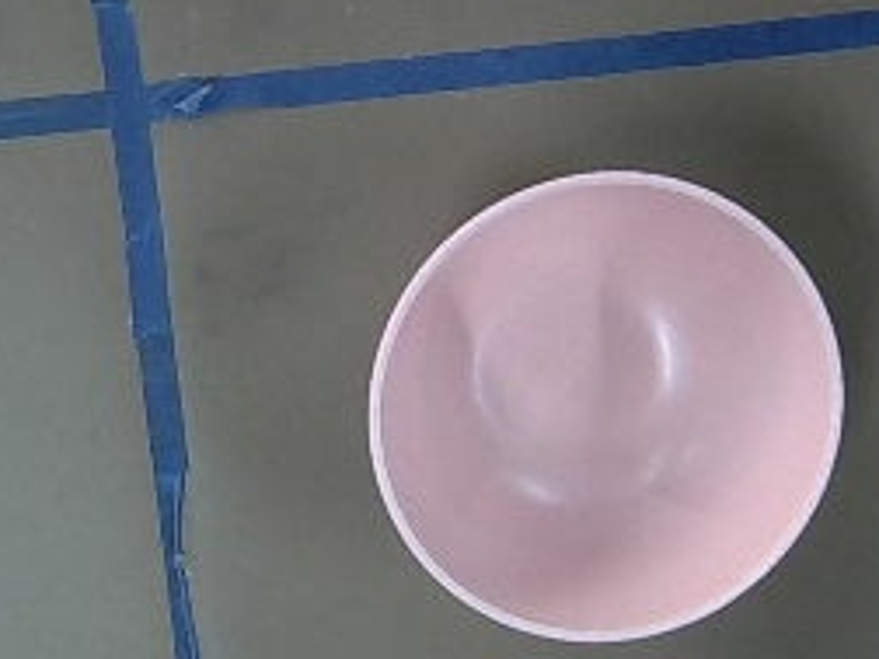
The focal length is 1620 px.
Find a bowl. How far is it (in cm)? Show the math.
Location: (608, 374)
Edge pixels: (606, 172), (606, 639)
Apparent span = 639 - 172 = 467 px
Actual span ≈ 11.7 cm
Distance = focal length × actual span / apparent span = 1620 × 11.7 / 467 = 40.6 cm
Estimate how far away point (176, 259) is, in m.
0.43
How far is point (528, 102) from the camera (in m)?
0.43
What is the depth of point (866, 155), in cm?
44.4
